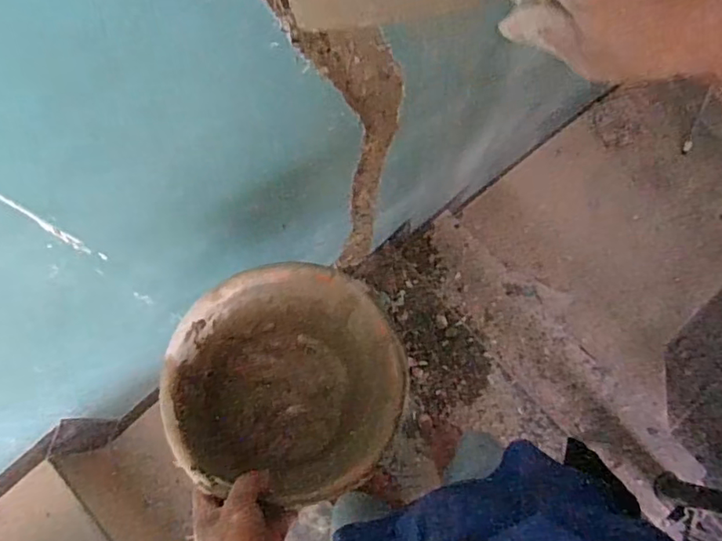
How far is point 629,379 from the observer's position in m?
1.963

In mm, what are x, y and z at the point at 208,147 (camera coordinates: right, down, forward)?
(-155, -124, 567)

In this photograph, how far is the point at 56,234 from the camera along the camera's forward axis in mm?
494

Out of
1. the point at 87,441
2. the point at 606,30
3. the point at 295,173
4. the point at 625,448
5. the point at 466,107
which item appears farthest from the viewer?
the point at 625,448

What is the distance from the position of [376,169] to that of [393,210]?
1.022ft

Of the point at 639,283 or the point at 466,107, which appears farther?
the point at 639,283

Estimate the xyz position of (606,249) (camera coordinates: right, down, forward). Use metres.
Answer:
(0.877, -0.074, 1.988)

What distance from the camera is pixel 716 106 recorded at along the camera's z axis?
185.3 cm

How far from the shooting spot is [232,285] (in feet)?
1.955

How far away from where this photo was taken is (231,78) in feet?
1.644

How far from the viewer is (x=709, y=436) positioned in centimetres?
223.3

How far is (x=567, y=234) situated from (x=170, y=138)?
69.80 inches

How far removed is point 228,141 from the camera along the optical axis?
1.936ft

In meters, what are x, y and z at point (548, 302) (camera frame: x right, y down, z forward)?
(0.644, 0.109, 1.913)

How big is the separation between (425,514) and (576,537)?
12.3cm

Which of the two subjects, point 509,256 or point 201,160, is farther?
point 509,256

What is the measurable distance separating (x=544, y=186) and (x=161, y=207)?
5.723ft

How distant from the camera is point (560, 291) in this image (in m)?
1.910

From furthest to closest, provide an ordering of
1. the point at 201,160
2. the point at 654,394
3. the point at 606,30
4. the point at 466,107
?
the point at 654,394 > the point at 466,107 > the point at 201,160 > the point at 606,30

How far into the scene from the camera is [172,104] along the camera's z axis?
1.512 feet

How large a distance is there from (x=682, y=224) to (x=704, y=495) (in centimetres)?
91.2

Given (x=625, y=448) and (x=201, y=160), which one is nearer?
(x=201, y=160)

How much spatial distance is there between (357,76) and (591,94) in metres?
1.544
